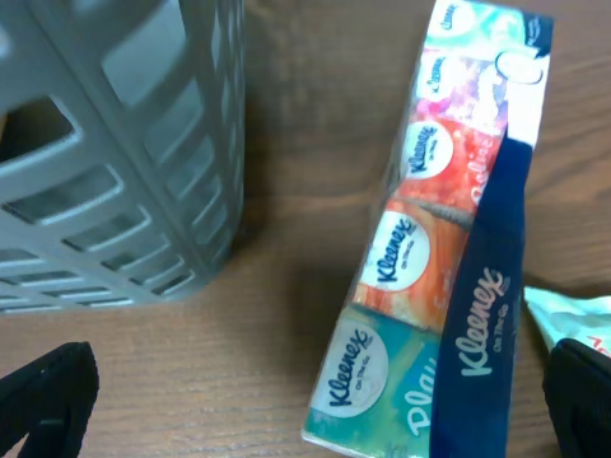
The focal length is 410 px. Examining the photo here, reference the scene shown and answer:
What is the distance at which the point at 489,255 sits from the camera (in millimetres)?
173

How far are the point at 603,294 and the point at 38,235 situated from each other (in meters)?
0.265

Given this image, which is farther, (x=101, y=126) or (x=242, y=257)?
(x=242, y=257)

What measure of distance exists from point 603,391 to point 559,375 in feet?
0.045

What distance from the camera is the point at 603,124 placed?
274 millimetres

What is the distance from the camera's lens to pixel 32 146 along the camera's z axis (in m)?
0.256

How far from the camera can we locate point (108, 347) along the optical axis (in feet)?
0.729

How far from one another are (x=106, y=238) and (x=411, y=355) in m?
0.115

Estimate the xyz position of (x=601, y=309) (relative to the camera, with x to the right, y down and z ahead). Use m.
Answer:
(0.146, 0.040, 0.196)

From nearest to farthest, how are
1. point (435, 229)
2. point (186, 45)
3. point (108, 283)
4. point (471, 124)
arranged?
point (186, 45)
point (108, 283)
point (435, 229)
point (471, 124)

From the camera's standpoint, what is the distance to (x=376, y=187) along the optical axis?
0.259 meters

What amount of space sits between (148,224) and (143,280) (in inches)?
1.82

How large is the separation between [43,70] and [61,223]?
0.154ft

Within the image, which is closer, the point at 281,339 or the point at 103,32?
the point at 103,32

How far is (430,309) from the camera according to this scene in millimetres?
166

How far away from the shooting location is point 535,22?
24.2cm

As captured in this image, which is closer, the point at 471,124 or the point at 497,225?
the point at 497,225

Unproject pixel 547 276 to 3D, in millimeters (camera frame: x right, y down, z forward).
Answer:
(139, 27, 229)

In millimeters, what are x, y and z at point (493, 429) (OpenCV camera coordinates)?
(69, 74, 149)

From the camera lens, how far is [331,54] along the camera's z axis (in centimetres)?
31.0

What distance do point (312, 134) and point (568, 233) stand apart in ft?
0.562

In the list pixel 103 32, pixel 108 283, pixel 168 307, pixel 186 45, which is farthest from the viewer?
pixel 168 307

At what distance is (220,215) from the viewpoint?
0.169 m
